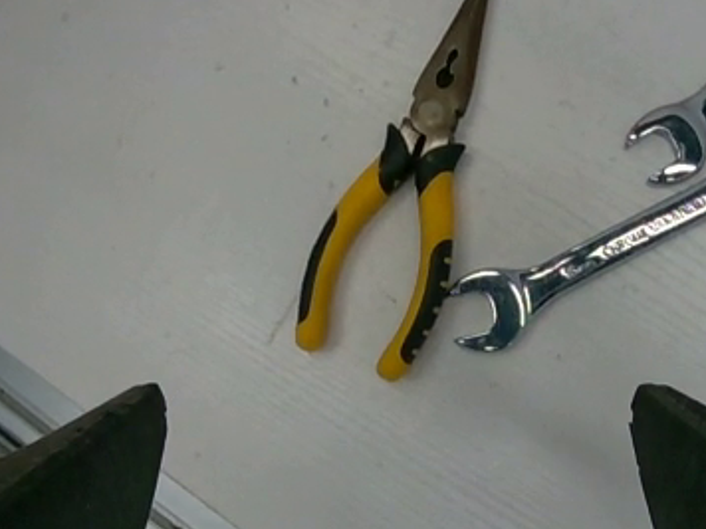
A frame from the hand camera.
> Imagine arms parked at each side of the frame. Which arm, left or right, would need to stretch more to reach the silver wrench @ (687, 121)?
left
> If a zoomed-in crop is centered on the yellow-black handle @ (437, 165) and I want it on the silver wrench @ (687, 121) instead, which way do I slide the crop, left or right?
right
